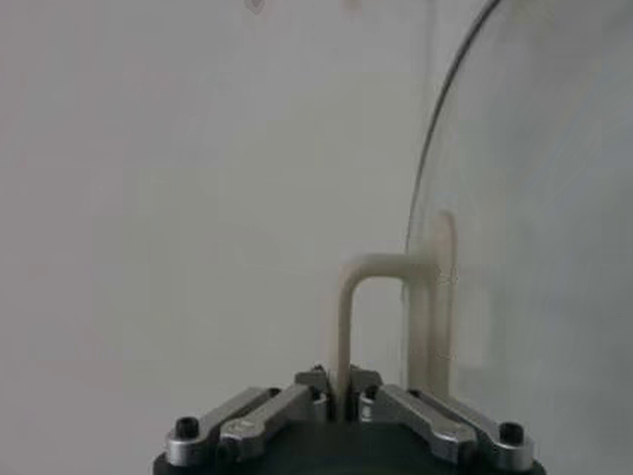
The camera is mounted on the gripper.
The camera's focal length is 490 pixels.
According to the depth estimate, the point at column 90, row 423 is 23.7 in from the camera.
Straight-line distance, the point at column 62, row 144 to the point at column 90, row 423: 13.5 in.
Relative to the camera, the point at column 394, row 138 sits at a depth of 23.3 in.
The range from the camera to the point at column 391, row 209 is 23.3 in.
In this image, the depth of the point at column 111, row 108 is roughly 23.4 in.
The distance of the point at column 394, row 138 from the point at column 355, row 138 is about 1.8 in.
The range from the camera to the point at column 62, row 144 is 23.4 in.
